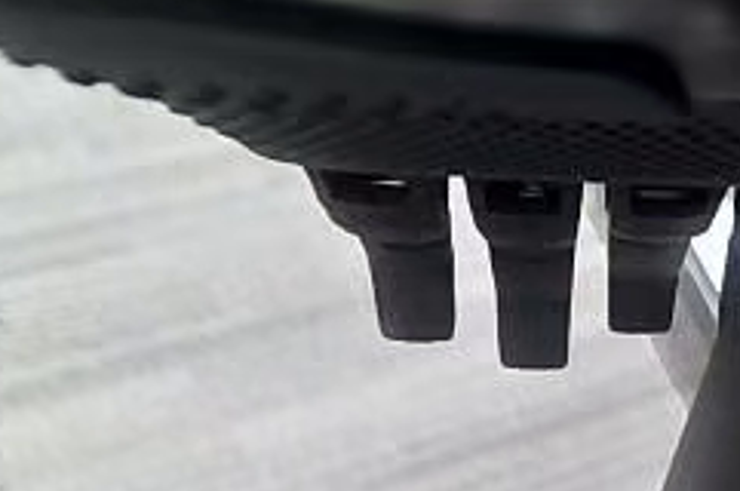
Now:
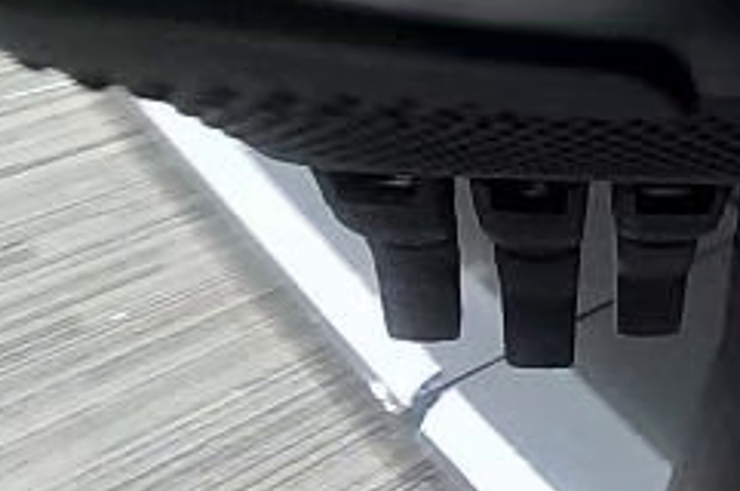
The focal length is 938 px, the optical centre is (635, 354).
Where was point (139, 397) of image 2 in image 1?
hidden
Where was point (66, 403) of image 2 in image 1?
hidden
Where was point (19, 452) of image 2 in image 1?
hidden
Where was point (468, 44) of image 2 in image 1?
on the gripper
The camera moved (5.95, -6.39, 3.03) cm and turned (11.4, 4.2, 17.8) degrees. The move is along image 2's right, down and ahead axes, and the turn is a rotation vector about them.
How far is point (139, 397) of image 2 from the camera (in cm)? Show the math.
In image 1: hidden, so can't triangulate
Estimated depth ≈ 77.5 cm
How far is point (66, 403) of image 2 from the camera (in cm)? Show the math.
In image 1: hidden, so can't triangulate
Estimated depth ≈ 76.8 cm
